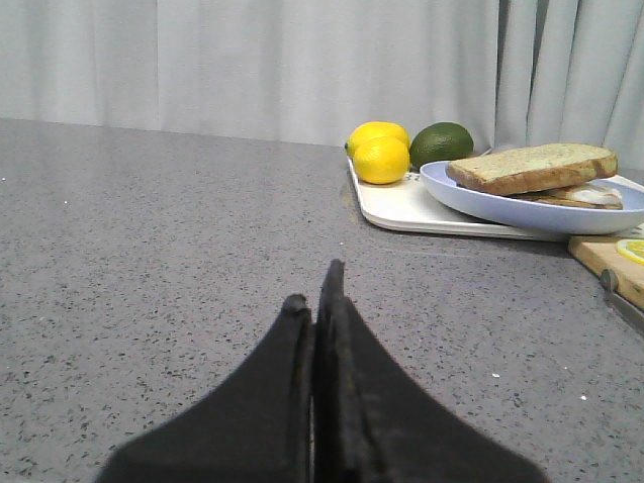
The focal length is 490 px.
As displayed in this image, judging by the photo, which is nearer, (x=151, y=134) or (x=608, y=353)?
(x=608, y=353)

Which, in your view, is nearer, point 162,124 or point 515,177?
point 515,177

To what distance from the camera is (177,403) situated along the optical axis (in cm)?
23.1

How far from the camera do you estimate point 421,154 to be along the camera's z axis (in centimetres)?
63.5

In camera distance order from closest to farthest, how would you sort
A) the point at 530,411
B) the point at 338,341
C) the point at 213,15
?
the point at 338,341 → the point at 530,411 → the point at 213,15

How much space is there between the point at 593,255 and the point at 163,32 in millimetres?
619

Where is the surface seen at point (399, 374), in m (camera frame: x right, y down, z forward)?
(0.013, 0.022, 0.084)

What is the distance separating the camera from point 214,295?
0.323 meters

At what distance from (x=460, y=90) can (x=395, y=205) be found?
328mm

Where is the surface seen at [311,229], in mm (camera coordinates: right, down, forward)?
(-9, -10, 441)

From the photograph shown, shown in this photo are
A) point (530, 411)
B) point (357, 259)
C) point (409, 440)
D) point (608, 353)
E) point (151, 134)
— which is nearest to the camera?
point (409, 440)

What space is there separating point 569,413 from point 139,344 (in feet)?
0.726

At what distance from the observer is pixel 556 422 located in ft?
0.788

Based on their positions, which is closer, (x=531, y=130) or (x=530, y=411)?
(x=530, y=411)

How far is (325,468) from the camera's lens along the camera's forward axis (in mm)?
83

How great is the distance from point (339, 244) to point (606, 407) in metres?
0.223

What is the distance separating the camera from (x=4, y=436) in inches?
8.12

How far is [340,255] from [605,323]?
7.43 inches

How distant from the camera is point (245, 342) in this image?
27.8cm

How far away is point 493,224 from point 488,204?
22 millimetres

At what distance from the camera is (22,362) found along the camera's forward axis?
249 millimetres

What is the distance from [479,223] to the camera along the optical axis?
443 millimetres

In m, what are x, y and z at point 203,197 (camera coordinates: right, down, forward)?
(-0.119, -0.044, 0.498)
